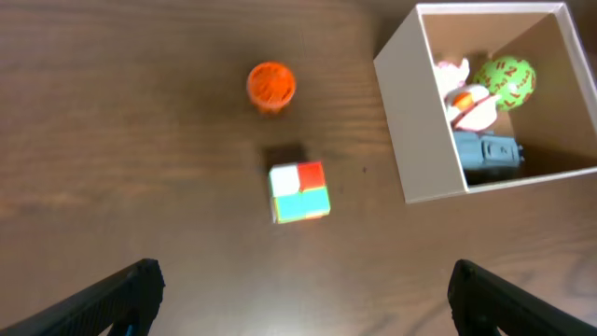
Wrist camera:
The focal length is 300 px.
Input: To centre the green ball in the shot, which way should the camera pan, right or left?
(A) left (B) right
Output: (B)
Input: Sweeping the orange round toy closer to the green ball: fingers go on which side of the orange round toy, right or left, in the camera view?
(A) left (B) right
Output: (A)
